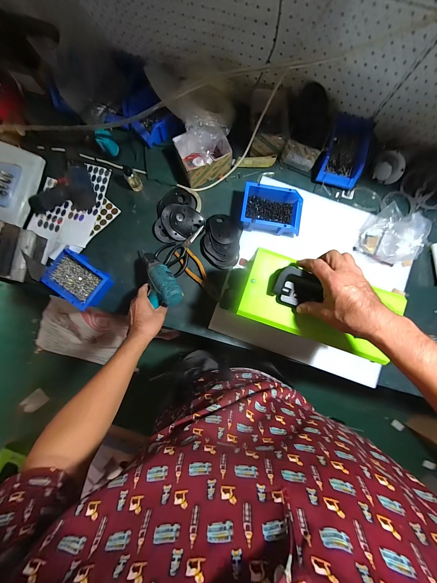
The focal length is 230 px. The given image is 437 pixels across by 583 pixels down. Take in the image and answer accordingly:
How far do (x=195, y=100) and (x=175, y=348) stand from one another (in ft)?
4.003

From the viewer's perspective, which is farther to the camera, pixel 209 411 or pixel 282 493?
pixel 209 411

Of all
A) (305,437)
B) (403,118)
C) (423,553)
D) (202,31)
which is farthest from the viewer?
(403,118)

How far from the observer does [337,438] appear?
276 mm

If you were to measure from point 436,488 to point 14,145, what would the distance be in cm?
252.9

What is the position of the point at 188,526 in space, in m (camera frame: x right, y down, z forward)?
(-0.023, 0.180, 0.176)

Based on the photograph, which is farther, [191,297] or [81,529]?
[191,297]

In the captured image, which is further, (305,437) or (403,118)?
(403,118)

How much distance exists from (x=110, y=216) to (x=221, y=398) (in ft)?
2.099

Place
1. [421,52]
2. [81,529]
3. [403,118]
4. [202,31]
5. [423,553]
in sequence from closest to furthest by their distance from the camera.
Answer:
1. [423,553]
2. [81,529]
3. [421,52]
4. [202,31]
5. [403,118]

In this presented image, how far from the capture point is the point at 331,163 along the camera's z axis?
28.14 inches

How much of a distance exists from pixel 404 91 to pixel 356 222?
1.046 feet

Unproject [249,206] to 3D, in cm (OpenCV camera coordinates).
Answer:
(9.2, -25.5, 68.7)

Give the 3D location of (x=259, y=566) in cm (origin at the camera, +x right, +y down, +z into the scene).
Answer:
(2.6, 17.6, 14.7)

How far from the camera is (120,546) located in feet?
0.575

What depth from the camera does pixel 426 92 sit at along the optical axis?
0.562 metres

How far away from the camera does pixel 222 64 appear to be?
0.627 metres

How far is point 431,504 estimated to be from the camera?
21.8cm

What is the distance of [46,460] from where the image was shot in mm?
299

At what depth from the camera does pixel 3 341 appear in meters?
1.415

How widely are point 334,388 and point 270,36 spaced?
1.649 meters

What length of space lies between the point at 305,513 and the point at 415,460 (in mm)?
1799

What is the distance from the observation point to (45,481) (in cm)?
26.9
